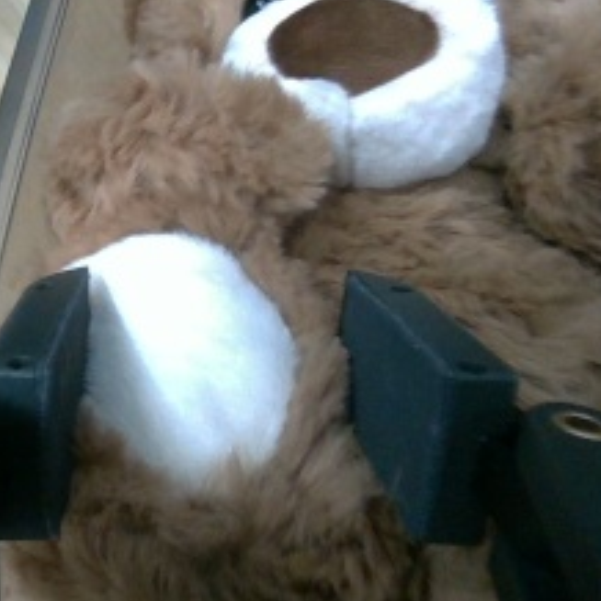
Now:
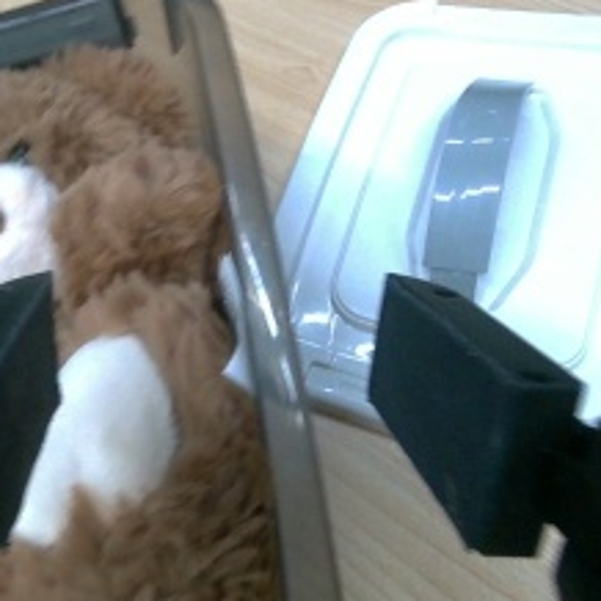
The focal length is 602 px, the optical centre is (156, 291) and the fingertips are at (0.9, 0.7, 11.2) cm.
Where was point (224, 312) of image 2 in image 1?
out of view
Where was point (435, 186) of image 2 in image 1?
out of view
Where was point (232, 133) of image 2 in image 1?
out of view
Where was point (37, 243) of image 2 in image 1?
[469, 87]
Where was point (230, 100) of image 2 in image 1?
out of view
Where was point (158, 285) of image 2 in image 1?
out of view
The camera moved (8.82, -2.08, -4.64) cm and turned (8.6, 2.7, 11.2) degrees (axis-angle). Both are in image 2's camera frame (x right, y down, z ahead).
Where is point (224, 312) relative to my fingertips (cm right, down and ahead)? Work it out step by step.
Match in image 1: out of view, so can't triangulate
Depth ≈ 15.2 cm
Right of the camera = (x − centre x) × depth / focal length = (224 − 156) × 15.2 / 602 = 1.7 cm
Down from the camera = (y − centre y) × depth / focal length = (312 − 291) × 15.2 / 602 = 0.5 cm
From the fingertips = (right, down, depth) − fingertips = (1.7, 0.5, 15.2) − (0.9, 0.7, 11.2) = (0.8, -0.2, 4.0) cm
Would the fingertips close on that exact spot? no
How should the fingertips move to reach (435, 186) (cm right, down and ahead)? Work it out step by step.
Match in image 1: out of view, so can't triangulate
Depth ≈ 24.5 cm
Right of the camera = (x − centre x) × depth / focal length = (435 − 156) × 24.5 / 602 = 11.4 cm
Down from the camera = (y − centre y) × depth / focal length = (186 − 291) × 24.5 / 602 = -4.3 cm
From the fingertips = (right, down, depth) − fingertips = (11.4, -4.3, 24.5) − (0.9, 0.7, 11.2) = (10.5, -5.0, 13.3) cm
Would the fingertips close on that exact spot? no
